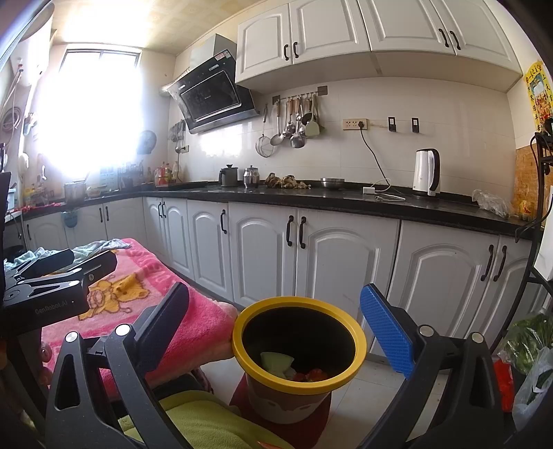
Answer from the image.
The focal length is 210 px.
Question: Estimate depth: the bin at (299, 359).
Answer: 49.2 cm

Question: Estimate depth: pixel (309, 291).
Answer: 86.9 cm

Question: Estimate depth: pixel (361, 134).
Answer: 110.8 cm

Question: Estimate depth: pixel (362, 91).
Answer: 103.2 cm

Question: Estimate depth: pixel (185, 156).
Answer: 214.5 cm

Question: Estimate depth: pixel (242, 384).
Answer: 48.9 cm

